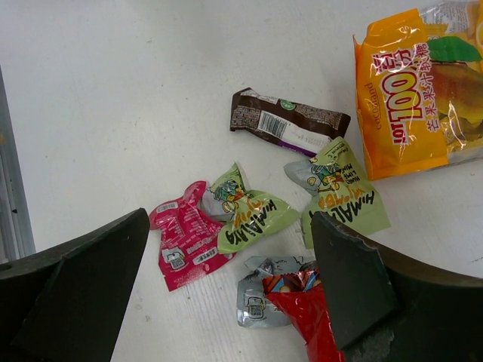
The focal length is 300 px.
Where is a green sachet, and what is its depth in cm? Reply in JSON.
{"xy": [257, 214], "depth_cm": 29.7}
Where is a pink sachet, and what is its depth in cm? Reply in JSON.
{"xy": [190, 256], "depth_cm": 30.5}
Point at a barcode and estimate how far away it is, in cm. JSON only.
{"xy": [270, 124], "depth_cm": 31.3}
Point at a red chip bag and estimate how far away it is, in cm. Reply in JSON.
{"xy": [306, 307], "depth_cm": 22.6}
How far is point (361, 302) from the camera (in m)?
0.09
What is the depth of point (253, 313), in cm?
29.1
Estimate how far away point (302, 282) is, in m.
0.24
